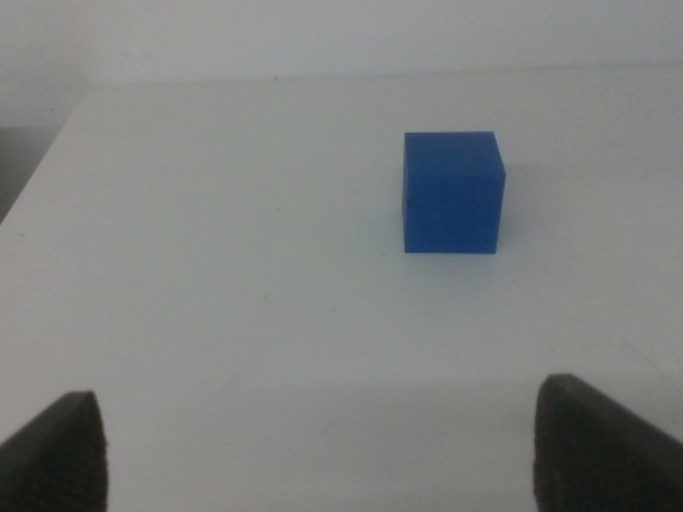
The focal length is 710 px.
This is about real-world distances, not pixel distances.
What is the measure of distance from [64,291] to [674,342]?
0.293 metres

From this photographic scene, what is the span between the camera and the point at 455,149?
376mm

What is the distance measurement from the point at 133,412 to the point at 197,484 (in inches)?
1.89

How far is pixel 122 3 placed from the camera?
0.559 m

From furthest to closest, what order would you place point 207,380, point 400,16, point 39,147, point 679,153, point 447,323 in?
1. point 39,147
2. point 400,16
3. point 679,153
4. point 447,323
5. point 207,380

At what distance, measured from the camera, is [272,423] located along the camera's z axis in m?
0.285

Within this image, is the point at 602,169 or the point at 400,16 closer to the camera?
the point at 602,169

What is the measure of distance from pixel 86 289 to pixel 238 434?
13.3 centimetres

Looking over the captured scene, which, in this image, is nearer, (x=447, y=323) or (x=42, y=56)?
(x=447, y=323)

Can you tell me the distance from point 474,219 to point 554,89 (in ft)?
0.832

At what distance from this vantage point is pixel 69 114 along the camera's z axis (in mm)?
609

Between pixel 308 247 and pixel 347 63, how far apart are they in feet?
0.845

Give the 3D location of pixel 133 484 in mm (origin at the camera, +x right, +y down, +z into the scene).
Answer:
(-78, 86, 263)

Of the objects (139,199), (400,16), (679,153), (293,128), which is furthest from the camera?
(400,16)

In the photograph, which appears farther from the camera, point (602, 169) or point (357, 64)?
point (357, 64)

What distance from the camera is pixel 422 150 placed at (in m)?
0.376

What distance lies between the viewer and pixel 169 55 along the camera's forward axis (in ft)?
1.916

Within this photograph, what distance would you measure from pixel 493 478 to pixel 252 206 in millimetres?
226

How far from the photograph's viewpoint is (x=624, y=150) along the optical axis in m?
0.482

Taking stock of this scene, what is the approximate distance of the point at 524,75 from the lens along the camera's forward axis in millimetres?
599

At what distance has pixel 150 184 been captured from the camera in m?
0.453

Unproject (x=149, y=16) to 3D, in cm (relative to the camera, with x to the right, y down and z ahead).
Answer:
(-15.5, -19.4, 56.6)

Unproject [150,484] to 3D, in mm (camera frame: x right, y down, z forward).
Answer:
(-71, 86, 262)
